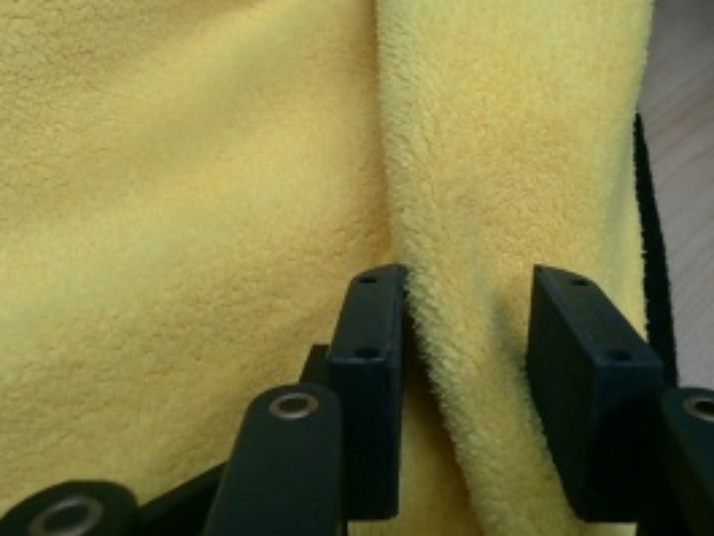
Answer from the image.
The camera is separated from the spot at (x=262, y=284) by 111 mm.
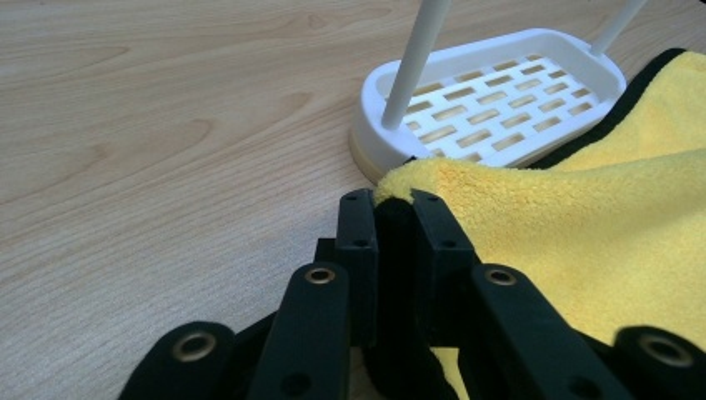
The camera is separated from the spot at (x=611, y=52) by 271 mm.
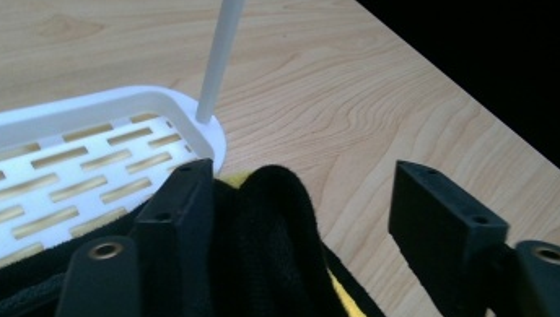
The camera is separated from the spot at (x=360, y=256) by 186 mm.
